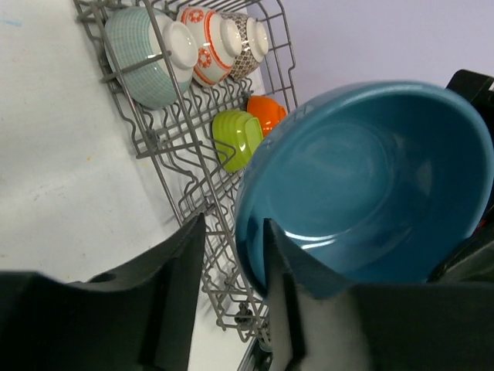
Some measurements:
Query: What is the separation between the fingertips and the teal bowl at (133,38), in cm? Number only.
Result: 24.6
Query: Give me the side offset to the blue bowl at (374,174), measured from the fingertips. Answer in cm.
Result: right by 7.4
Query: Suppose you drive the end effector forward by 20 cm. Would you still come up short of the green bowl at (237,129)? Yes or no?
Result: yes
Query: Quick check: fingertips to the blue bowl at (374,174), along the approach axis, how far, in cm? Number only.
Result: 2.8
